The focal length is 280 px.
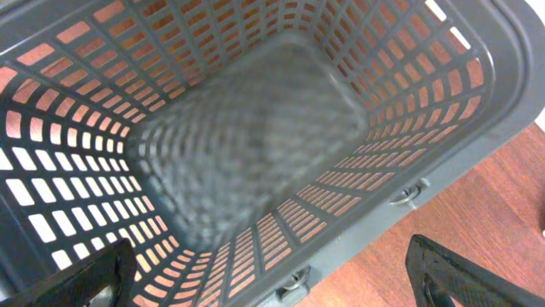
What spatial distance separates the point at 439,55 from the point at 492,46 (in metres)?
0.055

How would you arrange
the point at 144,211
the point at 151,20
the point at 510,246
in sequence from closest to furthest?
the point at 151,20 < the point at 144,211 < the point at 510,246

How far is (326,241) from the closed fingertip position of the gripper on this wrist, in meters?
0.113

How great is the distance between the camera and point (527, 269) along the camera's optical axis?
1.547 feet

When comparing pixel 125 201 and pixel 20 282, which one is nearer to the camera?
pixel 20 282

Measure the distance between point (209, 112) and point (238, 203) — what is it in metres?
0.153

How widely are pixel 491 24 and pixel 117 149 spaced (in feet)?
1.518

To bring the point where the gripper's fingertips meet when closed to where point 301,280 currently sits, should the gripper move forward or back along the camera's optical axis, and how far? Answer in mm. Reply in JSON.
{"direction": "forward", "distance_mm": 91}

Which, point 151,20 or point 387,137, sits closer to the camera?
point 151,20

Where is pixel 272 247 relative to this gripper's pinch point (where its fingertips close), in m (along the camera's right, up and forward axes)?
(0.000, -0.052, 0.158)

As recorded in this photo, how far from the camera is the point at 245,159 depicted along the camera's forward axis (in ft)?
1.465

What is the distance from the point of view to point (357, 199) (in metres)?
0.237

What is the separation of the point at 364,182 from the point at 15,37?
1.059ft

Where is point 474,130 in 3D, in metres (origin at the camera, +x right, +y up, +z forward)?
(0.154, 0.018, 0.210)

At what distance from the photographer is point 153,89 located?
0.388 m

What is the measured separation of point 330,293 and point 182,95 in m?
0.403

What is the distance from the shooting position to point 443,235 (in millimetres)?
473

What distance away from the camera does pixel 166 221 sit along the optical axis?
424 millimetres

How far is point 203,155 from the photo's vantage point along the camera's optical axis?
1.455 feet

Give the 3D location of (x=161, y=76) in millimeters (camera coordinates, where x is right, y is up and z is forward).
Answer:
(-152, 106, 373)

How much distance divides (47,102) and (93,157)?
0.089 m

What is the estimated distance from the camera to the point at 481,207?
0.482 metres

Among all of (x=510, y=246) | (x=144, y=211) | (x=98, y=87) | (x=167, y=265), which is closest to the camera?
(x=98, y=87)

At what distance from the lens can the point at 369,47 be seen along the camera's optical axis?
0.361 meters

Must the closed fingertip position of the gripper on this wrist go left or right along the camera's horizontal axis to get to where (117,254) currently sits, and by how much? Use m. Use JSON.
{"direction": "left", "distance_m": 0.047}

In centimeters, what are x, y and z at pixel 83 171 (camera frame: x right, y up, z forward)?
(-22.1, -2.0, 31.9)

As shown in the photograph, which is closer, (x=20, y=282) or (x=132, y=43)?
(x=20, y=282)
